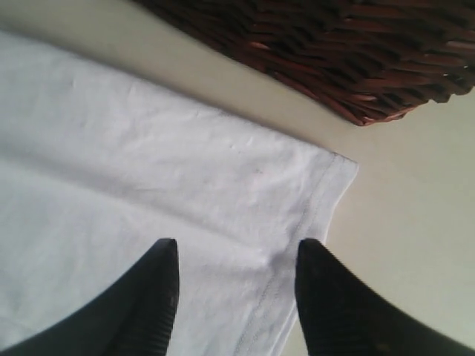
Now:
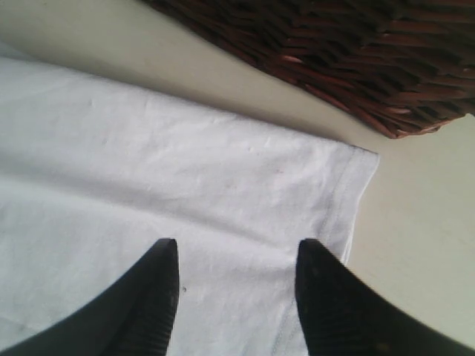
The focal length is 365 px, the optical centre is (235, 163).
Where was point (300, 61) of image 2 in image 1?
[267, 47]
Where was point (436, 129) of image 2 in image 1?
[402, 116]
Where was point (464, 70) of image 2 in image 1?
[426, 55]
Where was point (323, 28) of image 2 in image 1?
[287, 13]
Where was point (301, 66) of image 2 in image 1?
[269, 53]
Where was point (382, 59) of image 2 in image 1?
[347, 45]
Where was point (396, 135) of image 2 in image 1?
[363, 122]
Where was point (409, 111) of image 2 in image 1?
[375, 98]
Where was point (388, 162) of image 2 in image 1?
[356, 150]
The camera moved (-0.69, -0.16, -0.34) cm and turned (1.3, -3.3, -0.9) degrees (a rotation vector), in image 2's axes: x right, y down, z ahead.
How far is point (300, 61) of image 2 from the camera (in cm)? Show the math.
Same point in image 1: (267, 47)
Lens distortion: small
Corrected for the turn = (267, 47) rotated by (-1.3, 3.3, 0.9) degrees = (290, 56)
Shift in x = 290 - 300 = -10 px
Pixels from centre = 290 - 235 = 55 px
Depth = (focal length * move right - pixels from centre * move ahead) / shift = (365 * (-0.69) - 55 * (-0.34)) / (-10) = (-251.85 - (-18.7)) / (-10) = -233.15 / (-10) = 23.3 cm
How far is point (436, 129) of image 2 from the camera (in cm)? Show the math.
Same point in image 1: (402, 116)
Lens distortion: small
Corrected for the turn = (402, 116) rotated by (-1.3, 3.3, 0.9) degrees = (428, 126)
Shift in x = 428 - 436 = -8 px, too small to triangulate
Depth by eye ~ 25.9 cm
